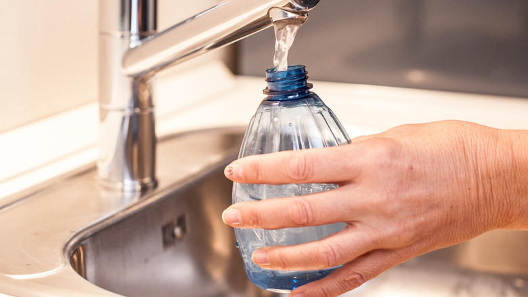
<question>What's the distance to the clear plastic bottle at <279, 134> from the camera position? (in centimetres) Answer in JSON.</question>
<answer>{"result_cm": 67.3}</answer>
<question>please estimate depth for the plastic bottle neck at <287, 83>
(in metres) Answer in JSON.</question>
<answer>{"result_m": 0.657}</answer>
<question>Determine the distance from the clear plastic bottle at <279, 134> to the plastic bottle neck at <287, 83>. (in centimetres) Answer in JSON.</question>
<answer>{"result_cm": 3.9}</answer>
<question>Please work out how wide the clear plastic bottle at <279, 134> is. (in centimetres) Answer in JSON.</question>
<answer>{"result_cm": 7.0}</answer>
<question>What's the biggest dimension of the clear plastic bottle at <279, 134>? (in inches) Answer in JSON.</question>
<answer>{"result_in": 6.3}</answer>
